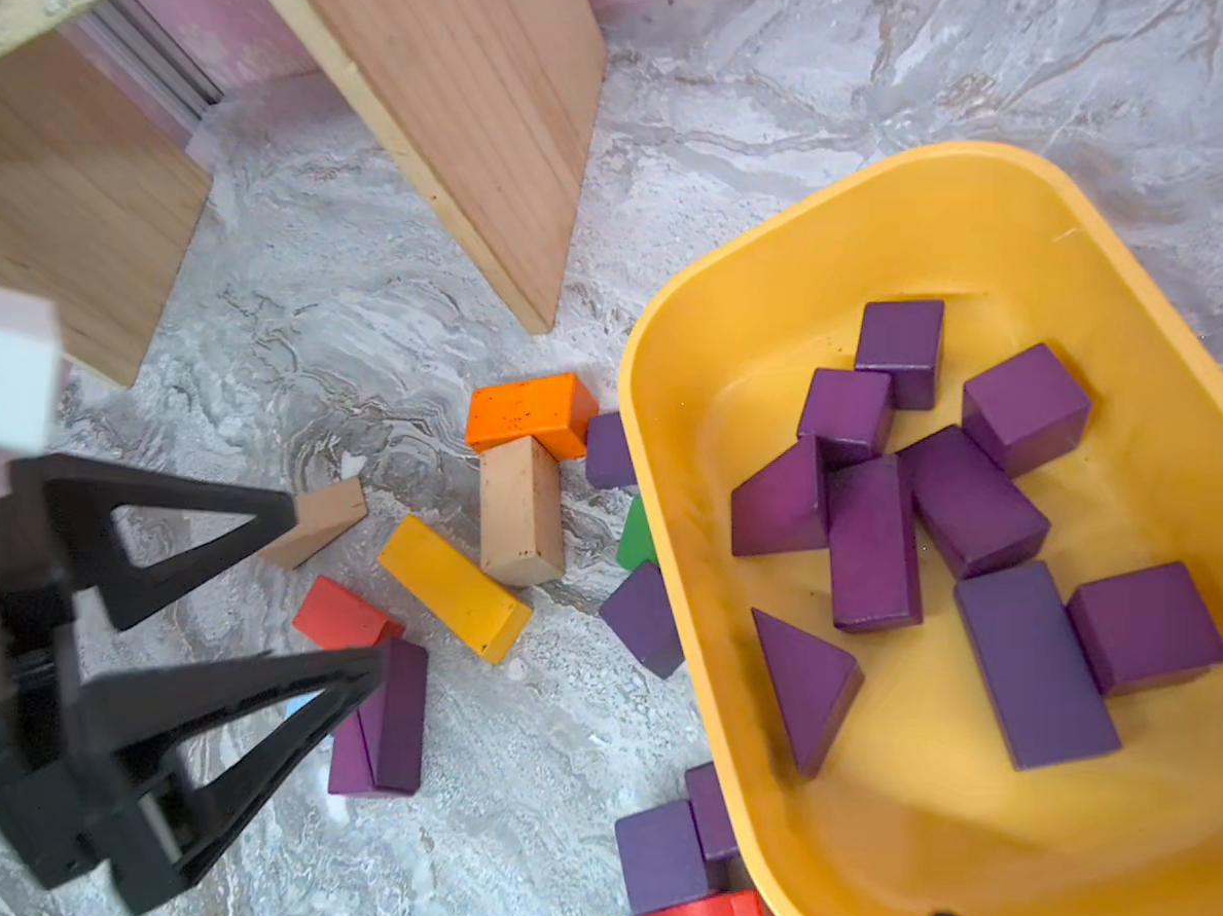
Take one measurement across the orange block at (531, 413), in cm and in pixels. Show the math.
Real span ≈ 6.3 cm
Edges: (470, 407), (590, 419)
Span in pixels = sqrt((590 - 470)^2 + (419 - 407)^2) = 121 px
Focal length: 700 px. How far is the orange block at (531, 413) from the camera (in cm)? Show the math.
Distance = focal length * real span / span in pixels = 700 * 6.3 / 121 = 36.4 cm
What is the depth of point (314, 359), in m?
0.470
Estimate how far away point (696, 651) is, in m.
0.223
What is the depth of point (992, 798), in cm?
23.2
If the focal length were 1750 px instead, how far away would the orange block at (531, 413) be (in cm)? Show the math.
Distance = focal length * real span / span in pixels = 1750 * 6.3 / 121 = 91.1 cm
